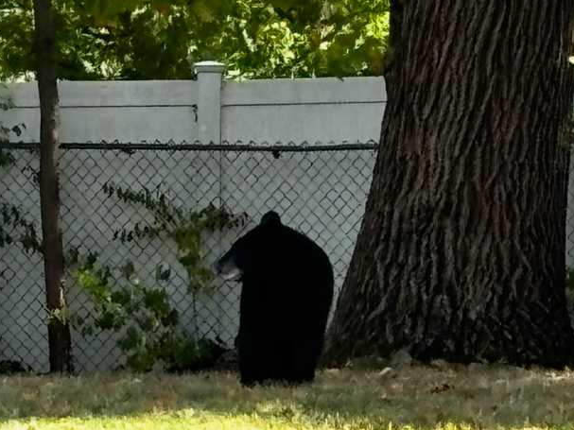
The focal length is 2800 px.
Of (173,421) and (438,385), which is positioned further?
(438,385)

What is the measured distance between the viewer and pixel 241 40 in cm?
2619

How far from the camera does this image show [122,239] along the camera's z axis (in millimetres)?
19226

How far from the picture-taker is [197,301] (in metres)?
19.2

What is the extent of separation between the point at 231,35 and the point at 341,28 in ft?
4.01

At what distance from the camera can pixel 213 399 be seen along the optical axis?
12.9m

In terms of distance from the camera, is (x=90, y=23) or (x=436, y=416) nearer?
(x=436, y=416)

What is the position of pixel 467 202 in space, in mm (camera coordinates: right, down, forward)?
(1060, -72, 16447)

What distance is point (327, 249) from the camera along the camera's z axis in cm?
1922

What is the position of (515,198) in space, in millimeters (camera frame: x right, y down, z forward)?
(1355, -95, 16586)

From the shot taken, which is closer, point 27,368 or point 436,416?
point 436,416

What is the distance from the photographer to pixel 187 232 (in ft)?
62.0

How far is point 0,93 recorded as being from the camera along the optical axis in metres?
19.4

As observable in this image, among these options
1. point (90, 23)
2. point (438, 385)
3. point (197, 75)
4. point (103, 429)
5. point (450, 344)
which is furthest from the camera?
point (90, 23)

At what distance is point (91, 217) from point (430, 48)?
143 inches

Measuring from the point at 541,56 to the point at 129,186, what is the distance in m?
3.85

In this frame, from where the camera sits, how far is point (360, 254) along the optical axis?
1706cm

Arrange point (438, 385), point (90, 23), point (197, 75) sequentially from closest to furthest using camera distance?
point (438, 385), point (197, 75), point (90, 23)

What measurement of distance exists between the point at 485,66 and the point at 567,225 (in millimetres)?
2620

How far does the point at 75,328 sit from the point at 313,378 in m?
4.81

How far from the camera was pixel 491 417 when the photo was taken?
11431 millimetres

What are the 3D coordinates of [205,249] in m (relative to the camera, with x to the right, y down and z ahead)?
(-0.56, 0.24, 19.19)

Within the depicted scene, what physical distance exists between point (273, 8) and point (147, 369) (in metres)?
9.51
